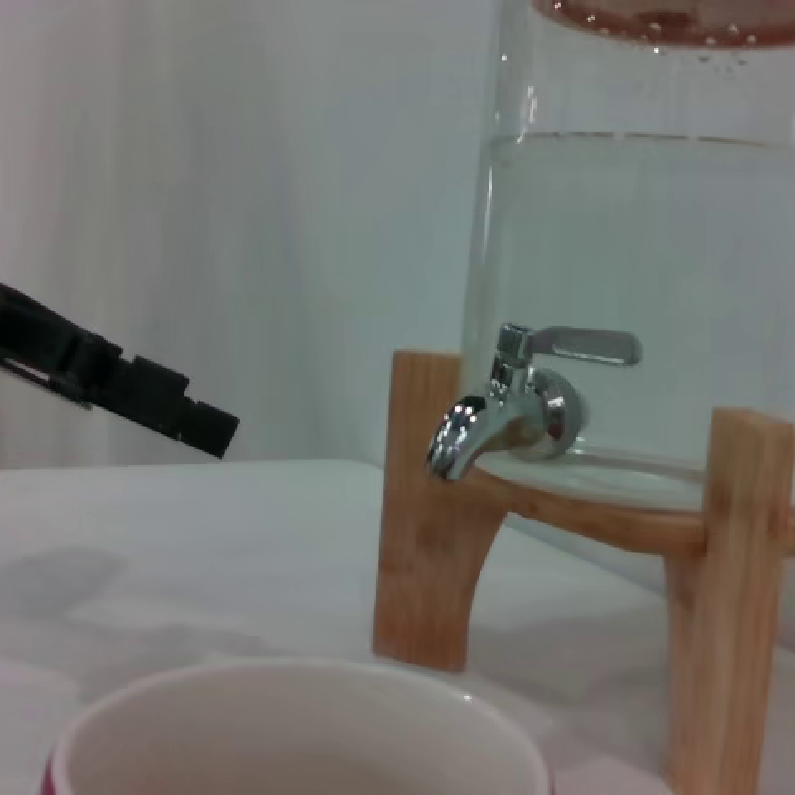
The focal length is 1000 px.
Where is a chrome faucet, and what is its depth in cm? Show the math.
Position in the image: (529, 413)
Edges: (492, 371), (576, 439)
Size in pixels = sqrt((576 - 492)^2 + (439 - 371)^2) = 108 px
Actual size ≈ 3.9 cm
Depth = focal length * actual size / size in pixels = 1000 * 3.9 / 108 = 36.1 cm
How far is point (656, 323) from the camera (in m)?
0.35
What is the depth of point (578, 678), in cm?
49.6
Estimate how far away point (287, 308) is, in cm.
88.9
